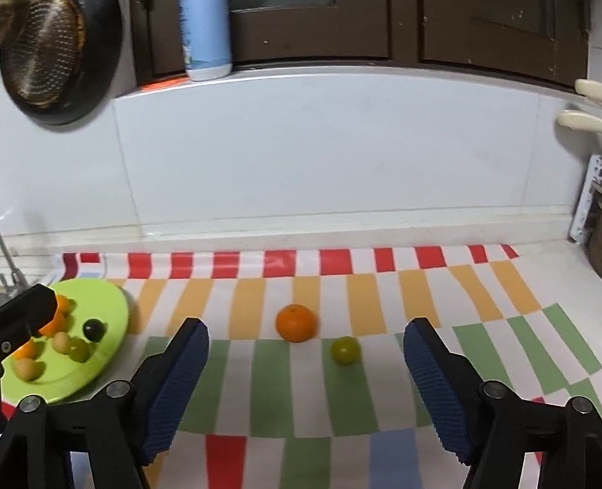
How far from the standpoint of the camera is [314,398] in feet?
0.920

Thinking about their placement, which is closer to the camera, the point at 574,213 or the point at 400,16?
the point at 400,16

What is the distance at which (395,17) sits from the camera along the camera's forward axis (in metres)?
0.367

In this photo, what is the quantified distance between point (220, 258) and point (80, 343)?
224 mm

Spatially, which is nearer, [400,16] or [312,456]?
[312,456]

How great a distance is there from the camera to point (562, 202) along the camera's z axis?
1.474 ft

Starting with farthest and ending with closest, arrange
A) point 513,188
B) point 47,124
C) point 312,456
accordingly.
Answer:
point 513,188 → point 47,124 → point 312,456

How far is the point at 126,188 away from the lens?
42.3 cm

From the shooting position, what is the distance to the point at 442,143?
0.400m

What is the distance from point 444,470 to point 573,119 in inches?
18.70

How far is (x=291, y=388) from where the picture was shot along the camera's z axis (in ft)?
0.955

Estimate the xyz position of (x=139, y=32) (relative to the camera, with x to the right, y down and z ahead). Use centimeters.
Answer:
(-23.2, -29.9, 36.1)

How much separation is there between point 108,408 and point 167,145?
0.389 m

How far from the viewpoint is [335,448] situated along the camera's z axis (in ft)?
0.774

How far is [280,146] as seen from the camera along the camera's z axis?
0.401 metres

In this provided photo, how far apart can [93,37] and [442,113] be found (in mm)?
445

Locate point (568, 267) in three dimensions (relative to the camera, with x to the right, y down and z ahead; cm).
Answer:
(42.4, 4.1, 40.4)
